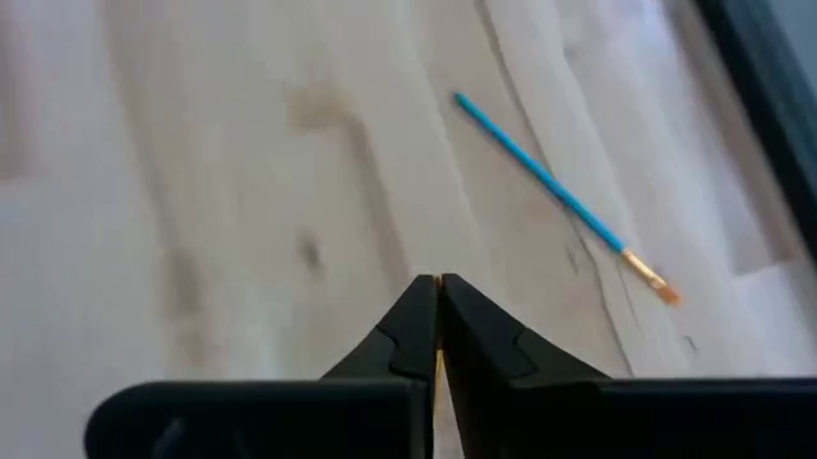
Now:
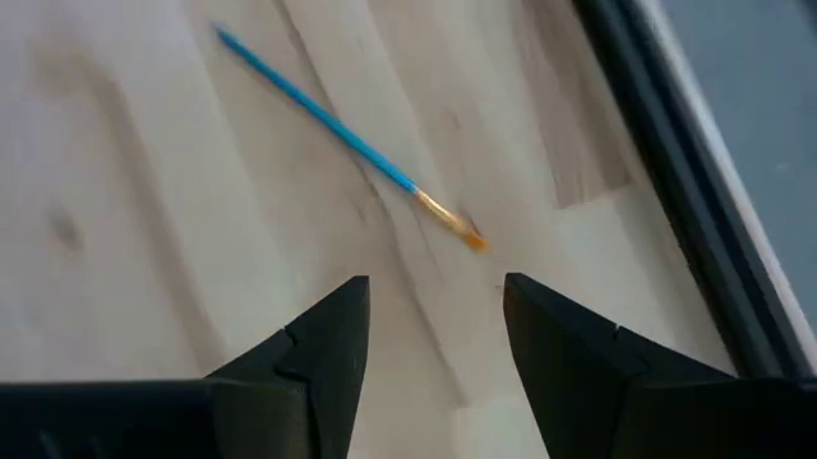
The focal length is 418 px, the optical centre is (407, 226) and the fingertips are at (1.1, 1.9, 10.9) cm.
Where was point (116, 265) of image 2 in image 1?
[355, 290]
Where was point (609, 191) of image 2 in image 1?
[774, 264]
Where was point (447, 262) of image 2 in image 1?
[644, 313]
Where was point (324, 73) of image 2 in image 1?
[544, 140]
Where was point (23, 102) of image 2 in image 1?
[280, 130]
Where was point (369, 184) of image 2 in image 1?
[580, 239]
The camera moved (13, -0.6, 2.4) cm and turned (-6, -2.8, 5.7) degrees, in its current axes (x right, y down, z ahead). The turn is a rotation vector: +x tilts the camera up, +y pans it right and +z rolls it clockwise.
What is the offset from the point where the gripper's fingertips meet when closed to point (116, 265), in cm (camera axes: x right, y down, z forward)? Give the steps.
In image 1: (355, 290)
Lens distortion: small
With the camera's turn undone = (355, 290) rotated by (6, 2.8, -5.7) degrees = (380, 249)
Shift in x = 380 − 116 = 264 px
Pixels from centre = 380 − 407 = -27 px
Depth = (focal length × move right − pixels from centre × move ahead) ÷ shift = (418 × 13 − (-27) × 2.4) ÷ 264 = (5434 − (-64.8)) ÷ 264 = 5498.8 ÷ 264 = 20.8 cm
Right of the camera = (x − centre x) × depth ÷ focal length = (116 − 407) × 20.8 ÷ 418 = -14.5 cm
Down from the camera = (y − centre y) × depth ÷ focal length = (265 − 226) × 20.8 ÷ 418 = 1.9 cm
From the fingertips = (right, down, depth) − fingertips = (-14.5, 1.9, 20.8) − (1.1, 1.9, 10.9) = (-15.6, 0.0, 9.9) cm
Between the fingers? no
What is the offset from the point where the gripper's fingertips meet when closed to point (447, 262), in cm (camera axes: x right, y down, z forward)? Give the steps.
In image 1: (644, 313)
Lens distortion: small
With the camera's turn undone = (644, 313) rotated by (6, 2.8, -5.7) degrees = (674, 245)
Shift in x = 674 − 447 = 227 px
Pixels from centre = 674 − 407 = 267 px
Depth = (focal length × move right − pixels from centre × move ahead) ÷ shift = (418 × 13 − 267 × 2.4) ÷ 227 = (5434 − 640.8) ÷ 227 = 4793.2 ÷ 227 = 21.1 cm
Right of the camera = (x − centre x) × depth ÷ focal length = (447 − 407) × 21.1 ÷ 418 = 2.0 cm
Down from the camera = (y − centre y) × depth ÷ focal length = (262 − 226) × 21.1 ÷ 418 = 1.8 cm
From the fingertips = (right, down, depth) − fingertips = (2.0, 1.8, 21.1) − (1.1, 1.9, 10.9) = (0.9, -0.1, 10.2) cm
Between the fingers? no
